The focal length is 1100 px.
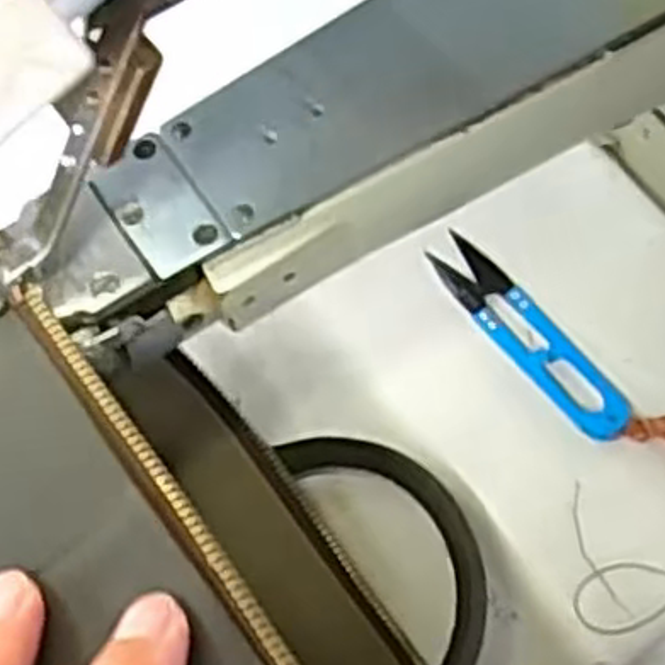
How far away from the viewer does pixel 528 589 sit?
0.37 metres

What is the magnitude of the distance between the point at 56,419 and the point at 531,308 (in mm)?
211

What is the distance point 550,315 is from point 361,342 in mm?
73

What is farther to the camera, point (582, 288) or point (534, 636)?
point (582, 288)

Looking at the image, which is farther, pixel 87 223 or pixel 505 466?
pixel 505 466

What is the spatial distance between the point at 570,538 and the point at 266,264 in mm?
156

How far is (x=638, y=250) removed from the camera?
16.52 inches

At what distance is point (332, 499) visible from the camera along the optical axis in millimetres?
393

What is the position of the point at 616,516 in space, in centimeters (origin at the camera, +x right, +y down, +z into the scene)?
(9.8, 6.4, 37.5)

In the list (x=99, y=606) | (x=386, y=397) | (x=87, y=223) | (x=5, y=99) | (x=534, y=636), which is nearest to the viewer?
(x=5, y=99)

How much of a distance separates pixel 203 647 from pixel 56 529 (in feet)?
0.14

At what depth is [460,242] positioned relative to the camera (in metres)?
0.43

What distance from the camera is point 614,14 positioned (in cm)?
30.2

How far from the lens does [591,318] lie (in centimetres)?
41.1

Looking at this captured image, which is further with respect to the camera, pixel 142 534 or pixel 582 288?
pixel 582 288

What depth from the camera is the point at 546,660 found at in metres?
0.36

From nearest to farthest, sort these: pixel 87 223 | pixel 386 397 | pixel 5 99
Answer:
pixel 5 99 < pixel 87 223 < pixel 386 397

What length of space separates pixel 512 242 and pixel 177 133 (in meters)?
0.17

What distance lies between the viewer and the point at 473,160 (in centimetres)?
30.2

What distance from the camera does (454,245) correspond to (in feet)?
1.41

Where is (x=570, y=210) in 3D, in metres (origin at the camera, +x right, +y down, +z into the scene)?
(0.094, -0.049, 0.429)

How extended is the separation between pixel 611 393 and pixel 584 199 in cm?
8.4

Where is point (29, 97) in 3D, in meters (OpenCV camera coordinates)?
(-0.048, -0.037, 0.176)
